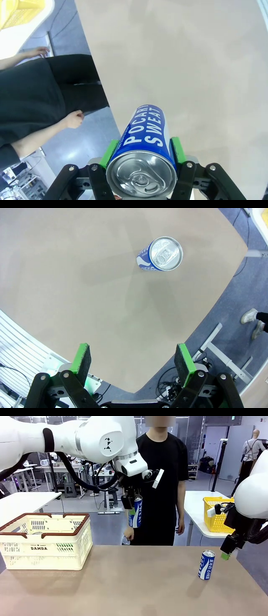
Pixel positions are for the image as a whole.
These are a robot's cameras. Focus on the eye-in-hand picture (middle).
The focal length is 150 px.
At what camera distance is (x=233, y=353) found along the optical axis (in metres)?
1.634

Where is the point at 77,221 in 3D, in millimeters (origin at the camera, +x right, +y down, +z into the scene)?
(-132, -207, 289)

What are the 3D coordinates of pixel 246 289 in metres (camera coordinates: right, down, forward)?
(1.293, -0.250, 1.406)

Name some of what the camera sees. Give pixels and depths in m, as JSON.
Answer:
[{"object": "can", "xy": [161, 255], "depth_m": 0.213}]

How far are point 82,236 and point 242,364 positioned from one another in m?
2.439

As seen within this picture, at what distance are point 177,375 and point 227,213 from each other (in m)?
1.917

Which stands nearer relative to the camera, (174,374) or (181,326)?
(181,326)

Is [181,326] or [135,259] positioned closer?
[135,259]

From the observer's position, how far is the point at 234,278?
1345 mm

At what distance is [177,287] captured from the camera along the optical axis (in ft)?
1.194

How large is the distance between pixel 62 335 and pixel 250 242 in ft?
6.623

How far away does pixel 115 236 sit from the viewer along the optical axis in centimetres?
31.3

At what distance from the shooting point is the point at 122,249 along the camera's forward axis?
32.3cm

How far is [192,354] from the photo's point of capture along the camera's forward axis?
4.986 feet

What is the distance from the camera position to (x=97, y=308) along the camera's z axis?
0.351 metres

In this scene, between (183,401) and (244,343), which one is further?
(244,343)

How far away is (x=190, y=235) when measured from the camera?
13.05 inches

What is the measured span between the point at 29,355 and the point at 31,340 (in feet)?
0.285
